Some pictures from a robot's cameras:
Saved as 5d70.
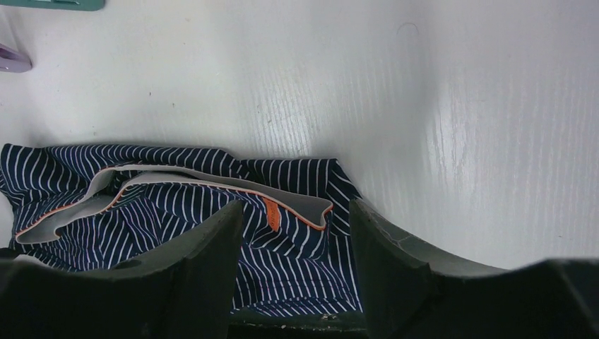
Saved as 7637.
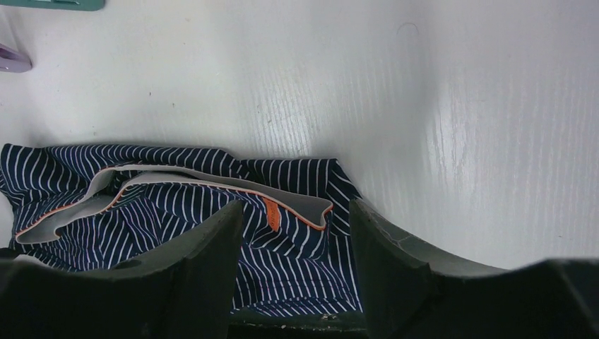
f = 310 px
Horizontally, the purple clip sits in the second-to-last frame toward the left.
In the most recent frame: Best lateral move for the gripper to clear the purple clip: right.
